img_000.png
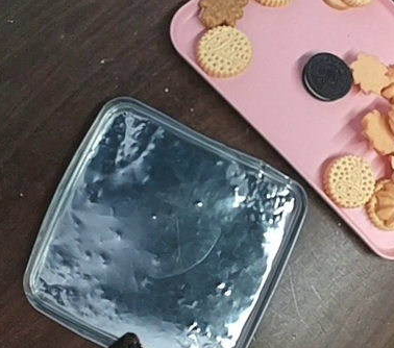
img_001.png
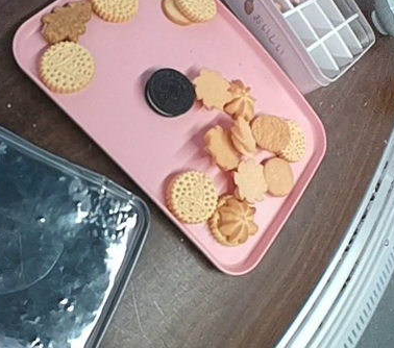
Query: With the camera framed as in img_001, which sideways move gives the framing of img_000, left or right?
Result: left
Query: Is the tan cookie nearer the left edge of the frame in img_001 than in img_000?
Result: yes
